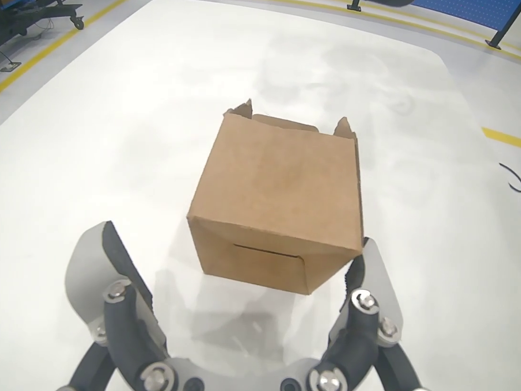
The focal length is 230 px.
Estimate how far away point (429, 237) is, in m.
0.200
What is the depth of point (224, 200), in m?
0.107
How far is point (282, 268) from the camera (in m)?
0.132
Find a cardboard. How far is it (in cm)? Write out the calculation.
Pixel: (275, 215)
Opposite edges: (199, 182), (361, 213)
Span in the image = √((361 − 199)² + (213 − 182)²) = 165 px
Actual span ≈ 8.0 cm
Depth = focal length × actual span / span in the image = 230 × 8.0 / 165 = 11.2 cm
